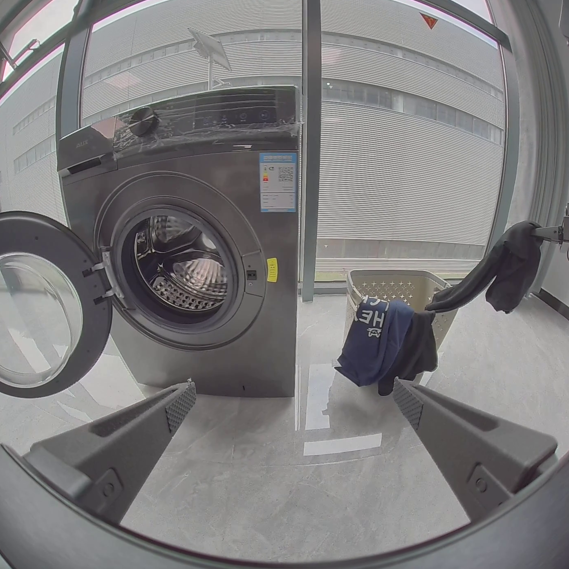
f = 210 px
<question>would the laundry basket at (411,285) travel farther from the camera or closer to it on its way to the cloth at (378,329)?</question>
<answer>closer</answer>
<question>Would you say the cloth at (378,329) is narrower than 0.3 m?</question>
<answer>yes</answer>
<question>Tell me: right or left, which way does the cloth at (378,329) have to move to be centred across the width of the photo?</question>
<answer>left</answer>
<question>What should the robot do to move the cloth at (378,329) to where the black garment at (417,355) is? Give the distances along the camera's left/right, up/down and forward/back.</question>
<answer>right by 0.151 m, down by 0.100 m, forward by 0.032 m</answer>
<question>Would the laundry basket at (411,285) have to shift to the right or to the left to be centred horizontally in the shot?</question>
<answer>left</answer>
